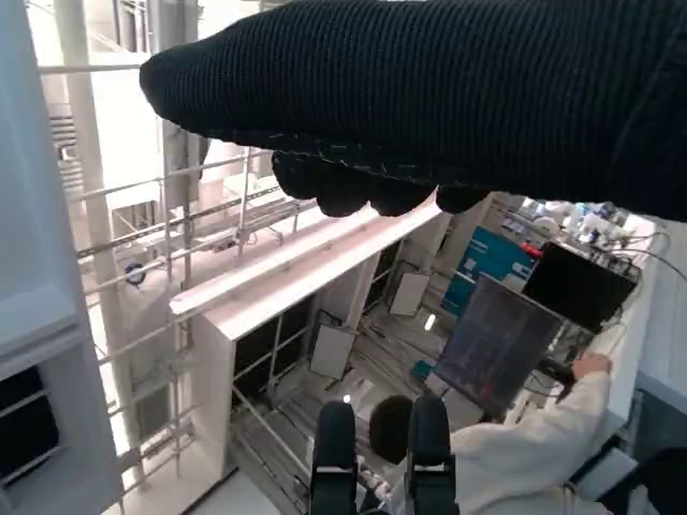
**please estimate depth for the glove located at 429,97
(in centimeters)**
6.0cm

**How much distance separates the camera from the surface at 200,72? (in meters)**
0.075m

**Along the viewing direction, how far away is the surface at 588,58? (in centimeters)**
5.1cm

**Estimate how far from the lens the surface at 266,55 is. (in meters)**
0.069m

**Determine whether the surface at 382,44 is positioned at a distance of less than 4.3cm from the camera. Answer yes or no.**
No

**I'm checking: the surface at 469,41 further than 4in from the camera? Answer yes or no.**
No

